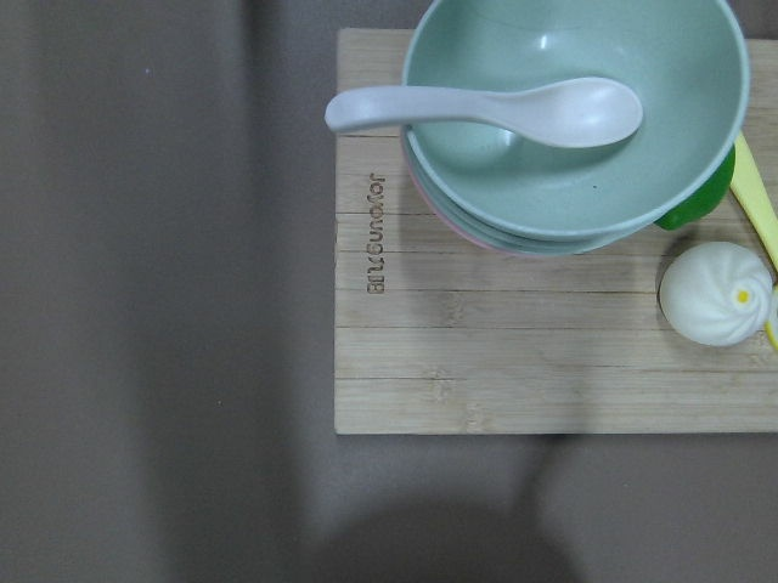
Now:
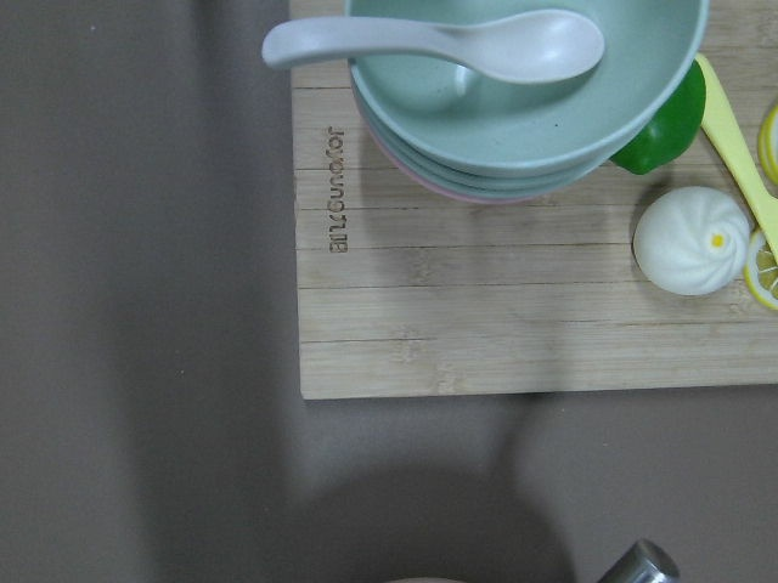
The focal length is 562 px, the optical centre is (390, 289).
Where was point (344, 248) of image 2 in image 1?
[381, 289]
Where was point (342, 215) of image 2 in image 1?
[380, 257]
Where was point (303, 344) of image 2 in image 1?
[338, 380]
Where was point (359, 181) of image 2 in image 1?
[397, 226]
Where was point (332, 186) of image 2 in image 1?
[372, 229]
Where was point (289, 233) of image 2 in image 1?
[328, 272]
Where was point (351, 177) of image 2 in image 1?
[390, 222]
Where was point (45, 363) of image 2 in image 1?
[88, 390]
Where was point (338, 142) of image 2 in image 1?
[379, 188]
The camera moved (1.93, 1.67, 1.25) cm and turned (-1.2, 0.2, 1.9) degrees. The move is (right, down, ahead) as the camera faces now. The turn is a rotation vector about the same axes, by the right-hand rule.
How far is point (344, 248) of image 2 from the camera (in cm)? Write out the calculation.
Match in image 1: (381, 289)
Lens distortion: small
Corrected for the turn = (381, 289) rotated by (1.2, -0.2, -1.9) degrees = (379, 278)
Disparity in x = 379 − 344 = 35 px
Pixels from centre = 379 − 390 = -11 px
Depth = (focal length × move right − pixels from centre × move ahead) / disparity = (562 × 1.93 − (-11) × 1.25) / 35 = (1084.66 − (-13.75)) / 35 = 1098.41 / 35 = 31.4 cm
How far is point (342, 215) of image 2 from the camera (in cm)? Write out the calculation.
Match in image 1: (380, 257)
Lens distortion: small
Corrected for the turn = (380, 257) rotated by (1.2, -0.2, -1.9) degrees = (377, 246)
Disparity in x = 377 − 342 = 35 px
Pixels from centre = 377 − 390 = -13 px
Depth = (focal length × move right − pixels from centre × move ahead) / disparity = (562 × 1.93 − (-13) × 1.25) / 35 = (1084.66 − (-16.25)) / 35 = 1100.91 / 35 = 31.5 cm
